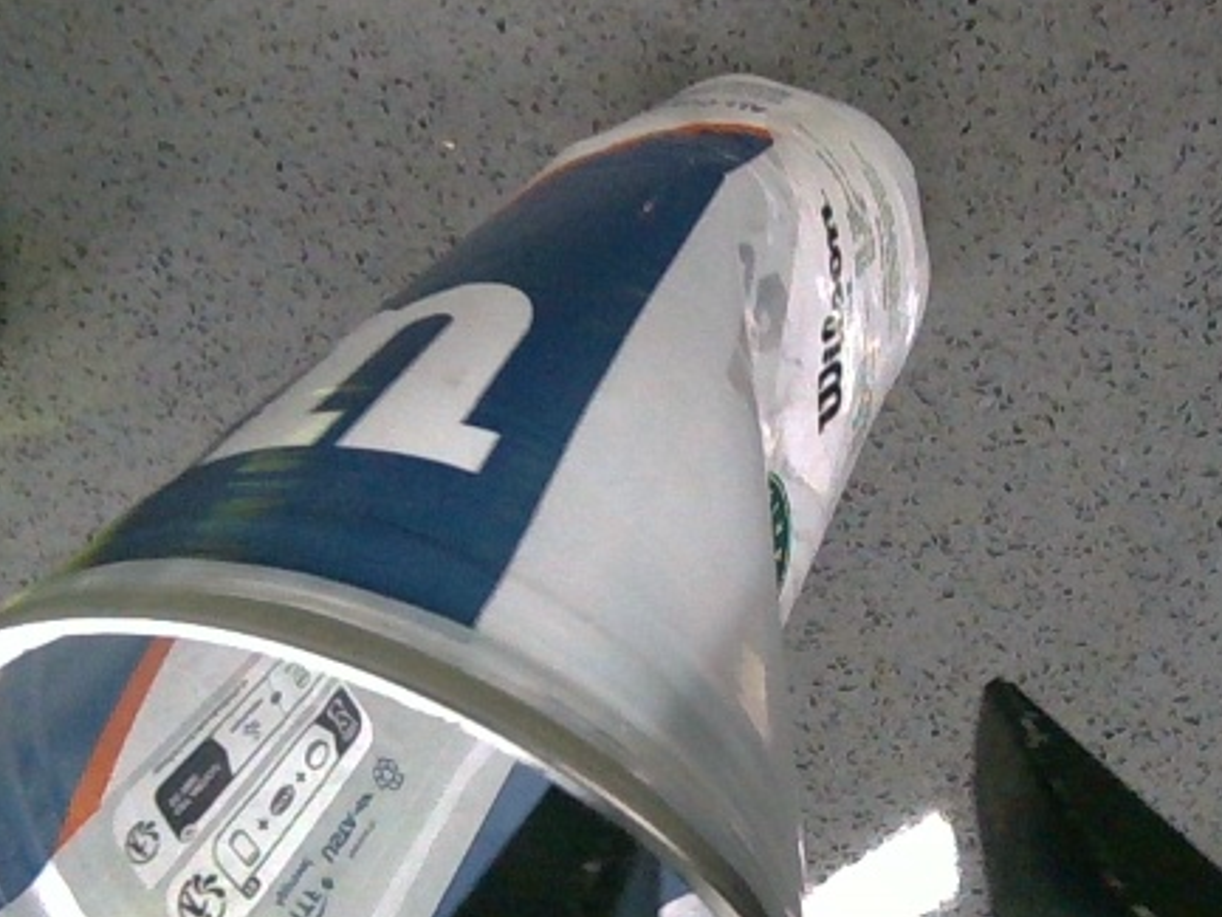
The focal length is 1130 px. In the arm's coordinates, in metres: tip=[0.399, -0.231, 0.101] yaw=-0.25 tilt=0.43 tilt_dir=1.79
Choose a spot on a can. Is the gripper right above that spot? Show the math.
Can: at (557, 385)
Spot straight below the gripper: (796, 724)
Gap right in the image: about -0.022 m
Gap up in the image: about 0.029 m
Image right, in the arm's axes = (cos(yaw), sin(yaw)) = (cos(-0.25), sin(-0.25)) = (0.969, -0.247)
Image up, in the arm's axes = (-sin(yaw), cos(yaw)) = (0.247, 0.969)
Move = gap right * image right + gap up * image up = -0.022 * (0.969, -0.247) + 0.029 * (0.247, 0.969) = (-0.014, 0.034) m
Goal = tip + move = (0.399, -0.231) + (-0.014, 0.034) = (0.385, -0.197) m
Length of the move = sqrt((-0.014)^2 + 0.034^2) = 0.037 m
Lined up (within 0.02 m)? 0.037 >= 0.02, so no
